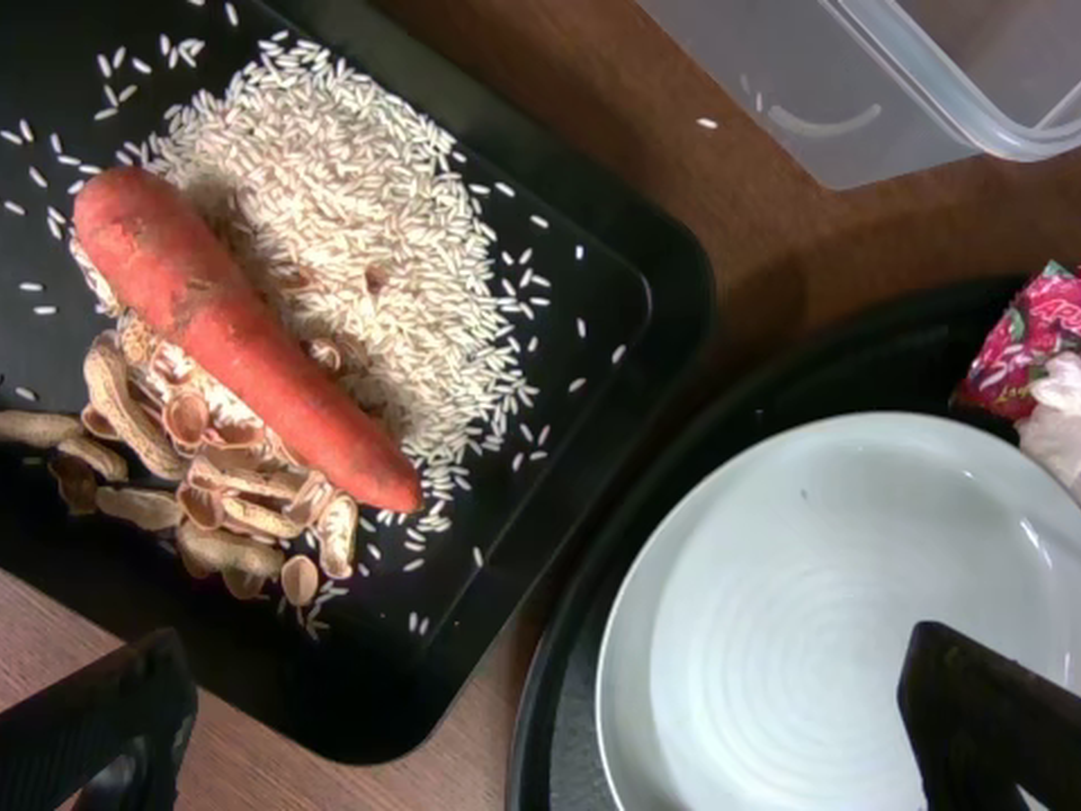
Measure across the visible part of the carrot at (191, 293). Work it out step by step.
True span: about 12.0 cm
Endpoints: (91, 178), (374, 505)
Span in pixels = sqrt((374 - 91)^2 + (505 - 178)^2) = 432 px
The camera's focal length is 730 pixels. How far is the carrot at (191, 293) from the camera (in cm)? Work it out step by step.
Depth = focal length * true span / span in pixels = 730 * 12.0 / 432 = 20.3 cm
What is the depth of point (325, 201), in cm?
22.9
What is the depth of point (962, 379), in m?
0.252
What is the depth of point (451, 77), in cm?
22.1
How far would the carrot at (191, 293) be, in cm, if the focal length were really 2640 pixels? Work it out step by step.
Depth = focal length * true span / span in pixels = 2640 * 12.0 / 432 = 73.3 cm
